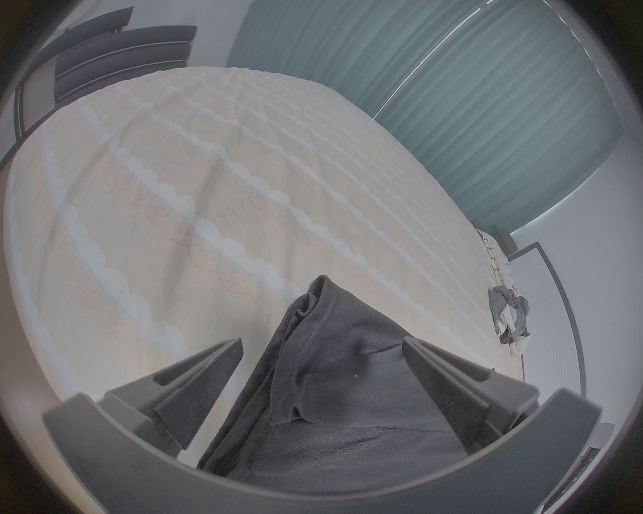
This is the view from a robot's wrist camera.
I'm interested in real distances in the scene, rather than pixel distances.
What's the distance between the point at [227, 324] and the point at [166, 275]? A rough figure will do. Use a full sentence.
=> The segment joining the point at [227, 324] and the point at [166, 275] has a length of 0.05 metres.
the depth at the point at [458, 190]? A rough figure will do. Use a full sentence.
=> The distance between the camera and the point at [458, 190] comes out to 1.24 metres.
Quick one: depth of the point at [431, 164]? A rough figure will do. Use a full sentence.
=> The distance between the camera and the point at [431, 164] comes out to 1.20 metres.
Is it the case that the point at [339, 222] is closer to the camera than the point at [465, 338]? (yes/no)
=> yes
How far off is the point at [453, 144] from whoever took this picture? A rough figure will do. Use a full sentence.
=> The point at [453, 144] lies at roughly 1.01 metres from the camera.
From where this photo was taken, how far away is the point at [166, 275]? A rough figure will do. Use a full sentence.
=> The camera sees the point at [166, 275] at a depth of 0.09 metres.
What's the range from the camera to the point at [227, 324]? A rough figure will do. Use a full sentence.
=> In camera coordinates, the point at [227, 324] has a depth of 0.10 metres.
